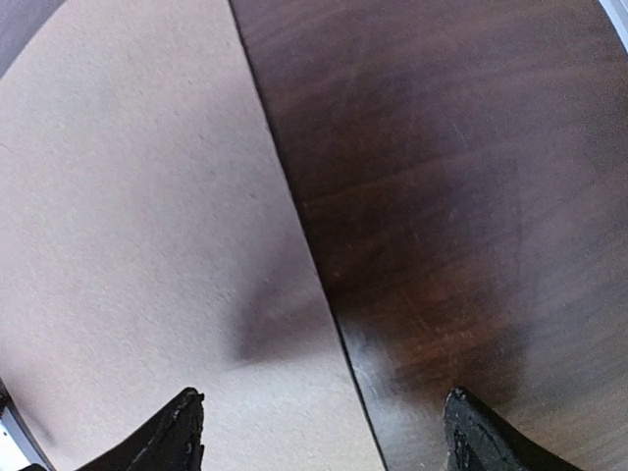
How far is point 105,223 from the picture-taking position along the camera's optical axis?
0.364 ft

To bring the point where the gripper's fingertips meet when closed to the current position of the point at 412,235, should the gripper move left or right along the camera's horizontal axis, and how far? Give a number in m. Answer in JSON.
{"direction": "right", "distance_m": 0.024}

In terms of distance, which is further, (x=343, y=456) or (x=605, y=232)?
(x=343, y=456)

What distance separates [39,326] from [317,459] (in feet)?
0.54

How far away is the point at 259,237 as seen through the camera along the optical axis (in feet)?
0.32

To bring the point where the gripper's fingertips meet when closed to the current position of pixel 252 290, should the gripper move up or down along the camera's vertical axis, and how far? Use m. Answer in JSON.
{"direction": "up", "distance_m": 0.037}

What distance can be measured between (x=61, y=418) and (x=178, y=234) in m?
0.19

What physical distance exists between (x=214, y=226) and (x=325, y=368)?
2.23 inches

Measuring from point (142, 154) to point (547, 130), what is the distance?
127 mm

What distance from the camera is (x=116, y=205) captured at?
10.8 cm

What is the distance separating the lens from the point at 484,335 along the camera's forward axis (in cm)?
8.7

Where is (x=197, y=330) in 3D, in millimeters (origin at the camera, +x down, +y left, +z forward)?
(34, 42, 108)

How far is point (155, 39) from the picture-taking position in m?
0.09

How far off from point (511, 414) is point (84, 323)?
0.589ft

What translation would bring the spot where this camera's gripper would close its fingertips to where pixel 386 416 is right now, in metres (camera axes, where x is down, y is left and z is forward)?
(0.007, -0.021, 0.006)

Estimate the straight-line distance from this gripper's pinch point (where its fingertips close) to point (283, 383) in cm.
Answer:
1.9

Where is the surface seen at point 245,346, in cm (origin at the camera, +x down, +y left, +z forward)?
(3.8, 2.4, 10.5)

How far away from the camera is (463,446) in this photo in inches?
3.02

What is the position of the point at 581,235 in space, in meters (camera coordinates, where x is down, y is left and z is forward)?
(0.001, -0.076, 0.076)

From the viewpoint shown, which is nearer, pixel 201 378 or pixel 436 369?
pixel 436 369

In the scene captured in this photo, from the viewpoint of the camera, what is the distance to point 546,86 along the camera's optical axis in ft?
0.23

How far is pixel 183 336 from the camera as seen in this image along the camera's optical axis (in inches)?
4.35

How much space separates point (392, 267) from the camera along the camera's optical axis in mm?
90

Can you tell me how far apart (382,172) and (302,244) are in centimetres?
3.0
